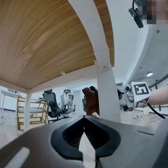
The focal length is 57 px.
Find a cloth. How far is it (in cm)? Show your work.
Position in the image: (90, 100)
Edges: (89, 87), (94, 112)
Apparent size = √((94 − 89)² + (112 − 87)²) = 25 px
Real size ≈ 8.9 cm
Distance from the camera = focal length × real size / apparent size = 57 × 8.9 / 25 = 20.3 cm
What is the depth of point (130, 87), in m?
0.196
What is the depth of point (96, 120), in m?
0.085
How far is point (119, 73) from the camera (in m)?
4.580
